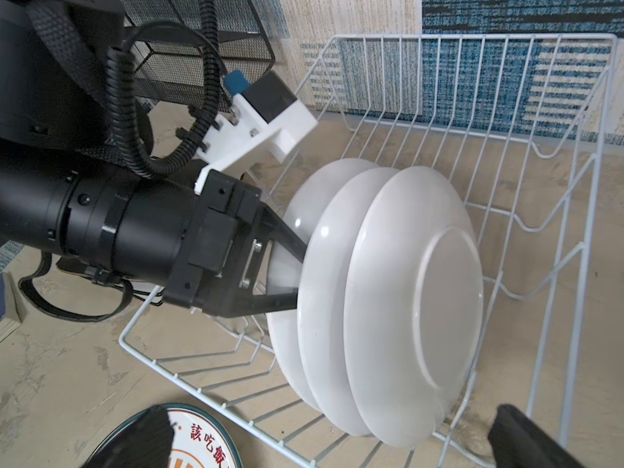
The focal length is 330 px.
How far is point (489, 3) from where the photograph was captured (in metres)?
0.371

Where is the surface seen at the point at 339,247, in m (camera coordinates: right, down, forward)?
(0.018, 0.008, 0.209)

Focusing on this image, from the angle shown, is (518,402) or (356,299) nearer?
(356,299)

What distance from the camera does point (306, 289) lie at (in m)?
0.206

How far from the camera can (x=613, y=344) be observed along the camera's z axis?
280 mm

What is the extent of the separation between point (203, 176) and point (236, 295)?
0.064m

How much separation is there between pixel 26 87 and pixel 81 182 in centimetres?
4.4

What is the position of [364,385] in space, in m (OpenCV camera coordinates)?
(0.032, 0.085, 0.195)

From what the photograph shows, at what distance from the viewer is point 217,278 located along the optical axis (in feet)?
0.578

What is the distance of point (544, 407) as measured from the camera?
0.272 meters

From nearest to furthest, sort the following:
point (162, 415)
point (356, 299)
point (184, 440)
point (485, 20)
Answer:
point (162, 415)
point (356, 299)
point (184, 440)
point (485, 20)

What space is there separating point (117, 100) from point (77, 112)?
2.7 cm

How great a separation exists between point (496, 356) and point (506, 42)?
0.339m

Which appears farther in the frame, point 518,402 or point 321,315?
point 518,402

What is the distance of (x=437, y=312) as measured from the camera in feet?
0.708

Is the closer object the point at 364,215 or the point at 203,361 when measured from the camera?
the point at 364,215

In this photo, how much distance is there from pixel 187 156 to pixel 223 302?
7.9 centimetres

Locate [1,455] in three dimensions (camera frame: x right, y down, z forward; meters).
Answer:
(-0.364, 0.244, 0.409)

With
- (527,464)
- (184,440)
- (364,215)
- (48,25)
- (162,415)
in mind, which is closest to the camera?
(527,464)

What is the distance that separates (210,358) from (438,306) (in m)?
0.285

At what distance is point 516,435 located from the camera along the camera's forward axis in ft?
0.255

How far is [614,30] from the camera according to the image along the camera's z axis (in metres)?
0.330

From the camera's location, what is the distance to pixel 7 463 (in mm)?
402
